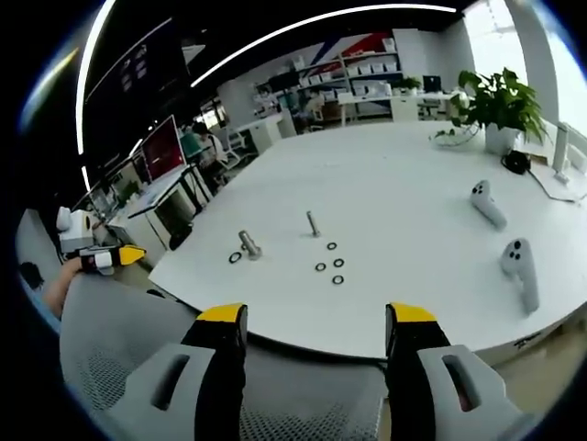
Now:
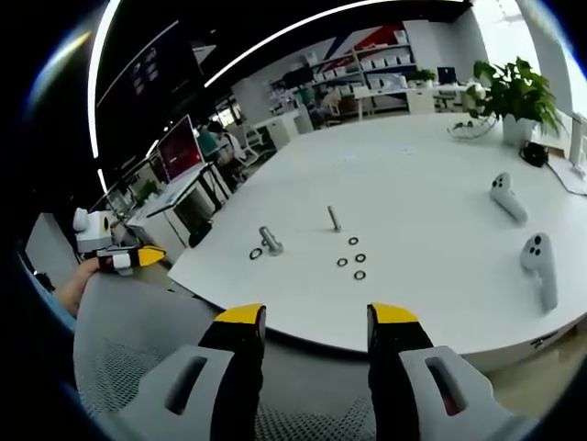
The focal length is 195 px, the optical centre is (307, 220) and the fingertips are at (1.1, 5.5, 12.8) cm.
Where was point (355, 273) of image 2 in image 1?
[333, 278]
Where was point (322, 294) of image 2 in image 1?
[301, 298]
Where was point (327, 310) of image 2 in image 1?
[307, 315]
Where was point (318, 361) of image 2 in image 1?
[299, 364]
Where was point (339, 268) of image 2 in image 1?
[318, 273]
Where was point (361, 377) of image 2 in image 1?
[343, 379]
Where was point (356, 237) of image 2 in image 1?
[334, 242]
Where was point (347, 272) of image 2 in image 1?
[325, 277]
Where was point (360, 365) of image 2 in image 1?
[341, 367]
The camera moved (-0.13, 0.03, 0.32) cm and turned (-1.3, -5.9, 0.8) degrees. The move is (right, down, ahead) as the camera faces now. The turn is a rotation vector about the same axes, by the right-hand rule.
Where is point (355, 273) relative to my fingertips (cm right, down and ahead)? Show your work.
In image 1: (333, 278)
Lens distortion: small
With the camera's turn undone = (333, 278) rotated by (1.3, 5.9, -0.8) degrees = (354, 274)
Disparity in x = 354 - 355 = -1 px, too small to triangulate
Depth by eye ≈ 30.6 cm
Right of the camera ≈ 7.9 cm
Down from the camera ≈ 8.8 cm
From the fingertips = (right, down, depth) - fingertips = (7.9, 8.8, 30.6) - (1.1, 5.5, 12.8) = (6.8, 3.3, 17.8) cm
Between the fingers? no
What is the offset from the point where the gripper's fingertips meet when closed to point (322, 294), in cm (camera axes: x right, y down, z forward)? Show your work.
In image 1: (301, 298)
Lens distortion: small
With the camera's turn undone = (301, 298) rotated by (1.3, 5.9, -0.8) degrees = (322, 293)
Disparity in y = 293 - 294 = -1 px, too small to triangulate
Depth by eye ≈ 29.9 cm
Right of the camera ≈ 2.4 cm
Down from the camera ≈ 12.0 cm
From the fingertips = (right, down, depth) - fingertips = (2.4, 12.0, 29.9) - (1.1, 5.5, 12.8) = (1.3, 6.5, 17.1) cm
Between the fingers? no
